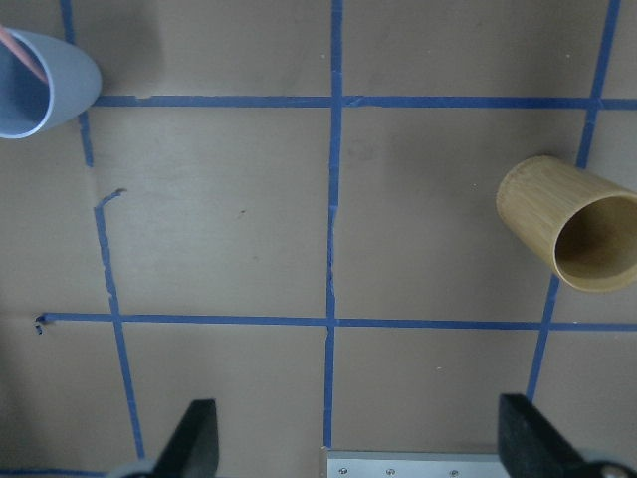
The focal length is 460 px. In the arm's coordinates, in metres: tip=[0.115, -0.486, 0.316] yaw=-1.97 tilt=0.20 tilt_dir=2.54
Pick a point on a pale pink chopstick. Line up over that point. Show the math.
Pale pink chopstick: pixel (7, 39)
Going straight down, the gripper lands at: (345, 200)
Offset right in the picture: about -0.250 m
Offset up in the picture: about 0.147 m
Picture right, in the arm's axes = (cos(yaw), sin(yaw)) = (cos(-1.97), sin(-1.97)) = (-0.389, -0.921)
Picture up, in the arm's axes = (-sin(yaw), cos(yaw)) = (0.921, -0.389)
Move = offset right * picture right + offset up * picture up = -0.250 * (-0.389, -0.921) + 0.147 * (0.921, -0.389) = (0.233, 0.173) m
Goal = tip + move = (0.115, -0.486) + (0.233, 0.173) = (0.348, -0.313) m
Length of the move = sqrt(0.233^2 + 0.173^2) = 0.290 m
Already lined up (within 0.02 m)? 0.290 >= 0.02, so no
